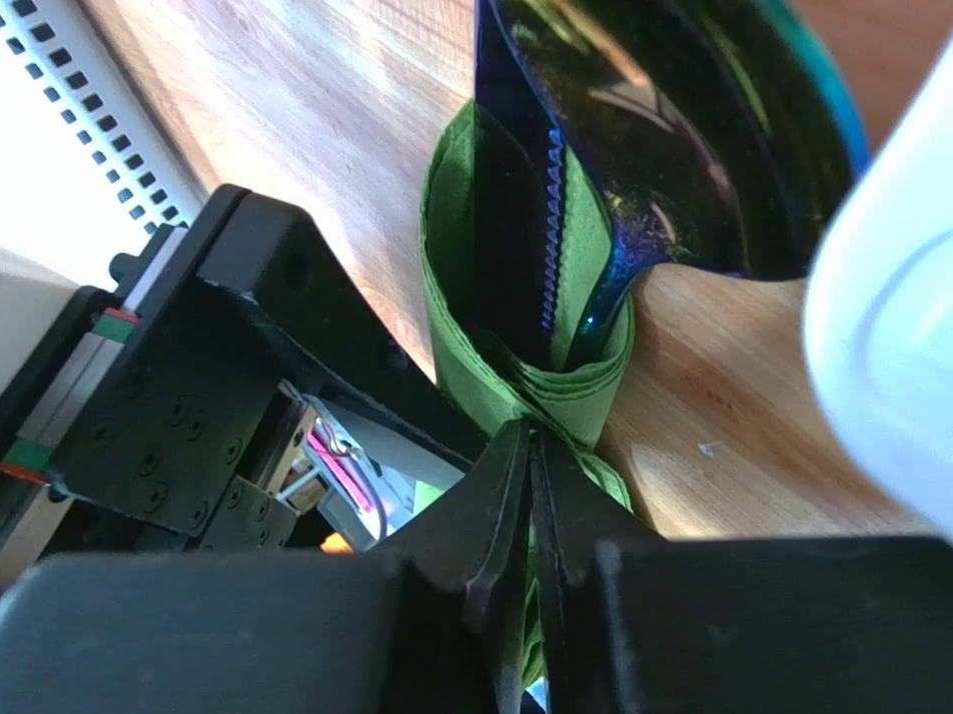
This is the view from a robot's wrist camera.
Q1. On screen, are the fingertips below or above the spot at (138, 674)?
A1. Above

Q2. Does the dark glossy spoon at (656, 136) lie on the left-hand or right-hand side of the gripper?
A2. Right

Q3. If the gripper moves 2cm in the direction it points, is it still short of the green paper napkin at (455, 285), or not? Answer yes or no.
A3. No

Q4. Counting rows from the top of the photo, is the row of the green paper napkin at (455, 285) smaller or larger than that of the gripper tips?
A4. Smaller

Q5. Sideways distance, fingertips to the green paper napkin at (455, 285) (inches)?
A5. 0.6in left

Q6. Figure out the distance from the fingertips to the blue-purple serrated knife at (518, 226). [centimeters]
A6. 6.0cm

